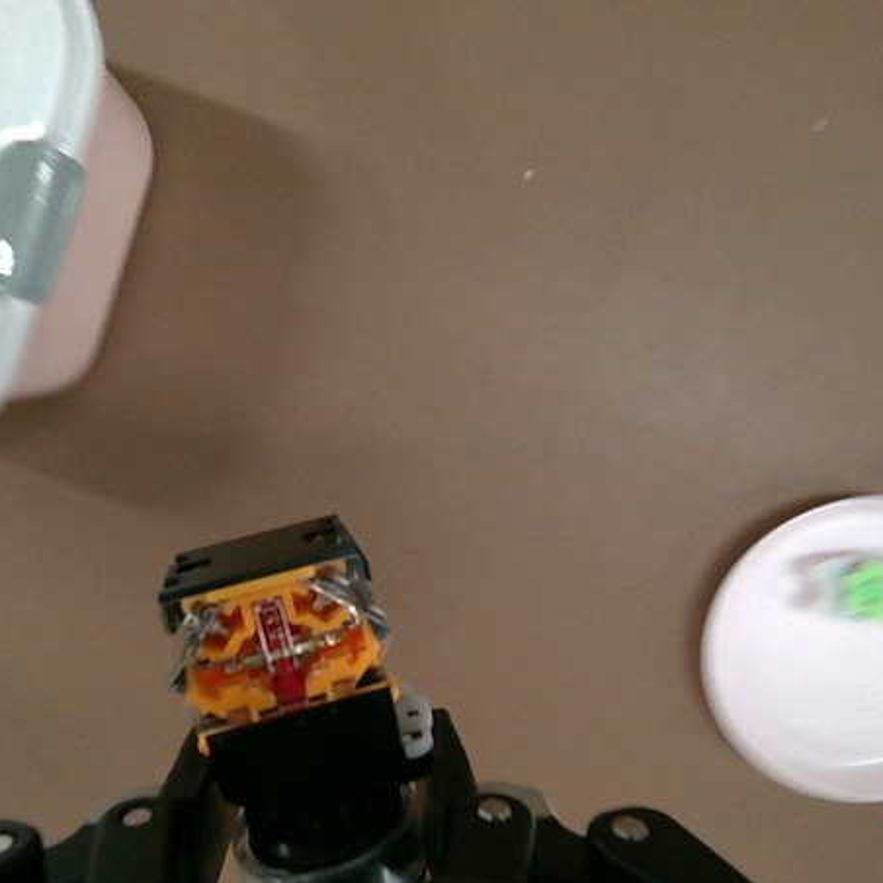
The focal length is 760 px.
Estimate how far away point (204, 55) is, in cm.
45.9
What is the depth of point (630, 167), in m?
0.443
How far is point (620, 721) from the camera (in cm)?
47.8
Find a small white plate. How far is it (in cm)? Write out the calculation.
Location: (846, 708)
Edges: (848, 501), (848, 799)
Size in pixels = 799 − 501 = 298 px
Physical size ≈ 18.2 cm
Distance from the camera = focal length × physical size ÷ size in pixels = 760 × 18.2 ÷ 298 = 46.4 cm
